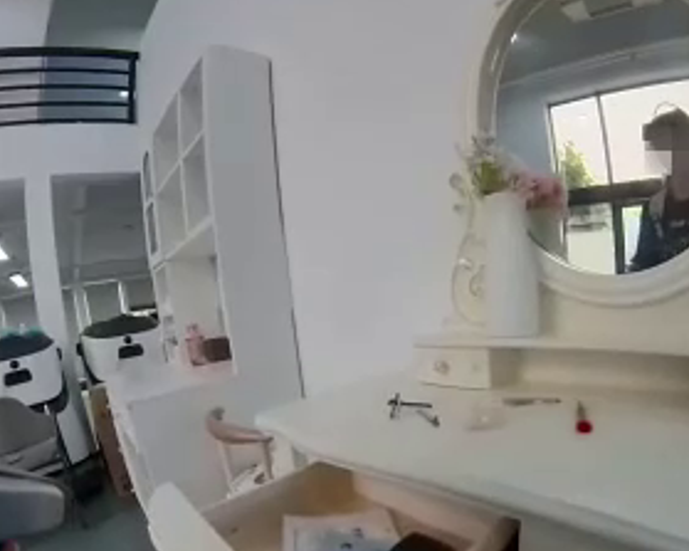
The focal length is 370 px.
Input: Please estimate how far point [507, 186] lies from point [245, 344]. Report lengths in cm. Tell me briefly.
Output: Between point [507, 186] and point [245, 344], the distance is 94.2 cm.
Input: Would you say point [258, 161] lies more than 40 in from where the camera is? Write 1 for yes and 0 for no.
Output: 1
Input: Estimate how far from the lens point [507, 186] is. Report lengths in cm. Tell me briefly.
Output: The camera sees point [507, 186] at a depth of 58.8 cm.
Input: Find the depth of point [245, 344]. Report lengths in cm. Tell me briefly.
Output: The camera is separated from point [245, 344] by 122.7 cm.
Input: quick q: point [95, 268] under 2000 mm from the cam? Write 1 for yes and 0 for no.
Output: 0
